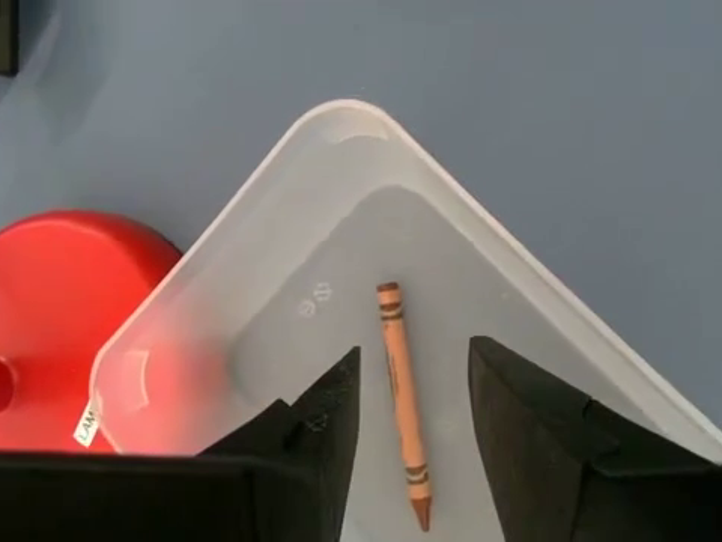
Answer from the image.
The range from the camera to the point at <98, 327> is 20.0 cm.
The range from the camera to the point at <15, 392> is 21.1 cm.
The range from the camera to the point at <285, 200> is 17.7 cm.
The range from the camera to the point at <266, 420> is 6.8 cm.
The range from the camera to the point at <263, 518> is 3.8 cm.
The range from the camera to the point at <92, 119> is 24.2 cm.
